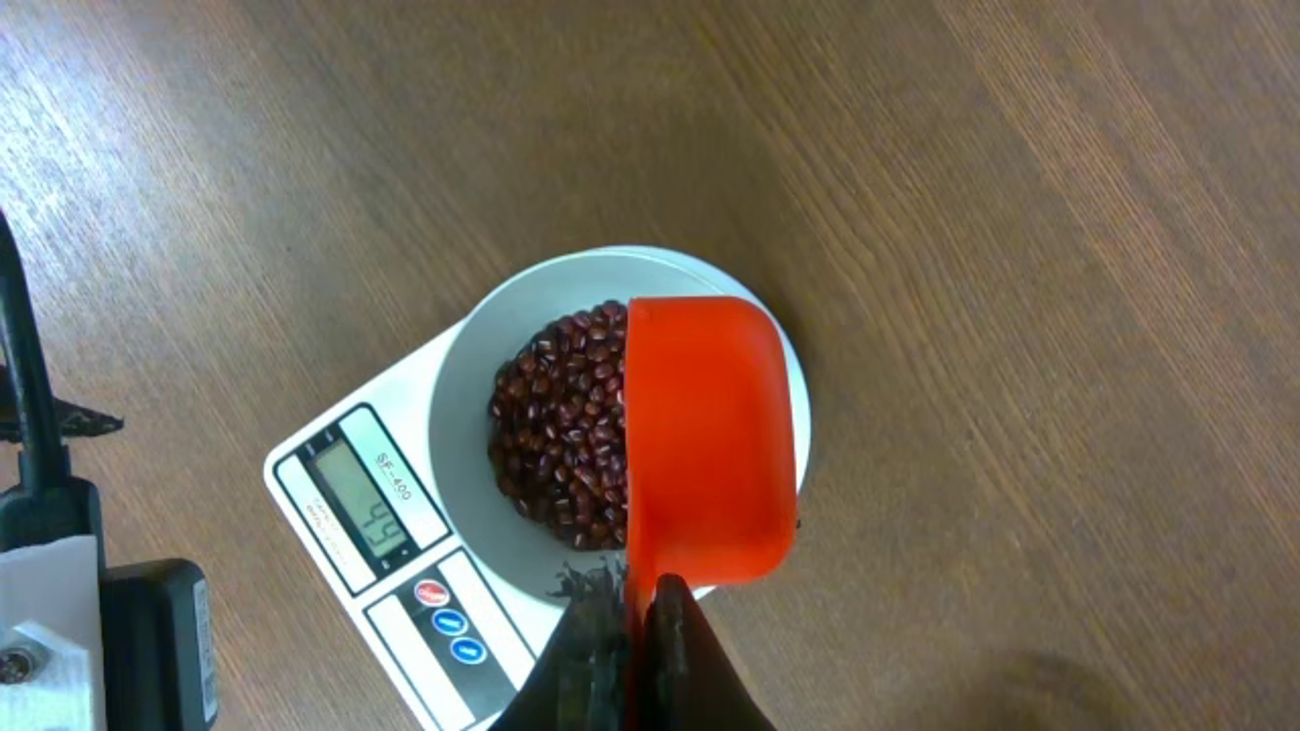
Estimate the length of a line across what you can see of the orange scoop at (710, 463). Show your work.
Real size ~ 2.5 cm
Opposite edges: (629, 464), (793, 462)
Size in pixels = sqrt((793 - 629)**2 + (464 - 462)**2) = 164 px
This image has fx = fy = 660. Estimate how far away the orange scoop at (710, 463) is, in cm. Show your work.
Distance = focal length * real size / size in pixels = 660 * 2.5 / 164 = 10.1 cm
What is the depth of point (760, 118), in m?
0.31
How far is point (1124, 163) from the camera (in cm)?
30.8
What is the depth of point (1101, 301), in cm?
30.5
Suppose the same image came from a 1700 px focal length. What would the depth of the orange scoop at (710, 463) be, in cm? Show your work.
Distance = focal length * real size / size in pixels = 1700 * 2.5 / 164 = 25.9 cm
